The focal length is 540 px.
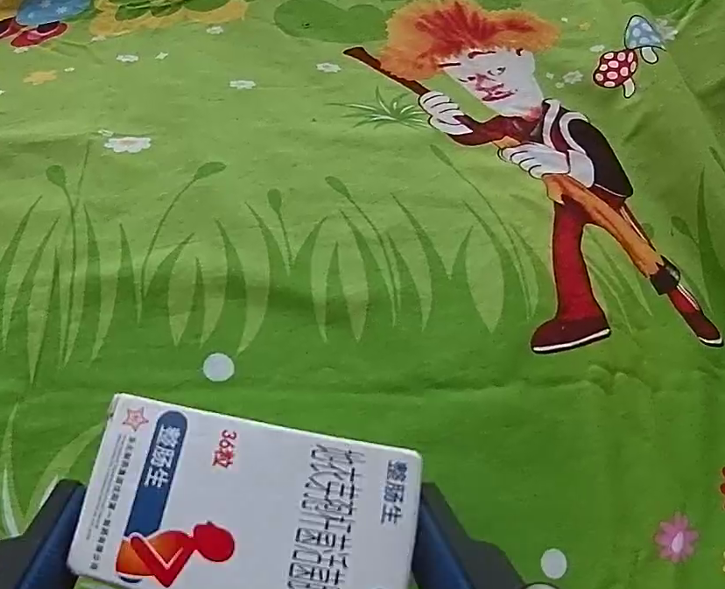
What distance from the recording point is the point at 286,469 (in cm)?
10.2

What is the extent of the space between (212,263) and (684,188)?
0.794 feet

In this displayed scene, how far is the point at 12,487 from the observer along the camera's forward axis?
126 millimetres

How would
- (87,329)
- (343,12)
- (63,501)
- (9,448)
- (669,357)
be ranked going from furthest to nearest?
1. (343,12)
2. (669,357)
3. (87,329)
4. (9,448)
5. (63,501)

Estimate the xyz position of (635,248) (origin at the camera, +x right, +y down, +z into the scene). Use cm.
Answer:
(13.7, -2.5, 24.4)

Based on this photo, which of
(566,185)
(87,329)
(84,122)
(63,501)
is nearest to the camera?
(63,501)

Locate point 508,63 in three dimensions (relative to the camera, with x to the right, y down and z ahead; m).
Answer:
(0.098, -0.146, 0.313)

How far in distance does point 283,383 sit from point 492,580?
0.098 m

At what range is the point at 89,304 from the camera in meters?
0.169

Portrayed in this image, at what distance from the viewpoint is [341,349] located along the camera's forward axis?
0.177 meters

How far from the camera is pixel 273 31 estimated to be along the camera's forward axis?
302mm

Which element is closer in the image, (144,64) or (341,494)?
(341,494)

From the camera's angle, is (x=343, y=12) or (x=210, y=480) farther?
(x=343, y=12)

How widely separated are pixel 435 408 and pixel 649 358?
103 millimetres

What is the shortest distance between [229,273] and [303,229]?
0.120 feet

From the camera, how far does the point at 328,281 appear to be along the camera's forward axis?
0.193 meters

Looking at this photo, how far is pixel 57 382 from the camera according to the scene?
14.9 centimetres

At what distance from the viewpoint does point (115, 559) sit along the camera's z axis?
0.083 m

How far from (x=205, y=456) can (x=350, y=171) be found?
0.161 meters

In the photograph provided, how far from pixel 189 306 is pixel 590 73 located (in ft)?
0.928

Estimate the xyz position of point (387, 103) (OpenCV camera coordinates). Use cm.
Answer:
(1.6, -10.0, 27.3)

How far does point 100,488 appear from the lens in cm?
9.1

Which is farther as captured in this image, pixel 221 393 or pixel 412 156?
pixel 412 156
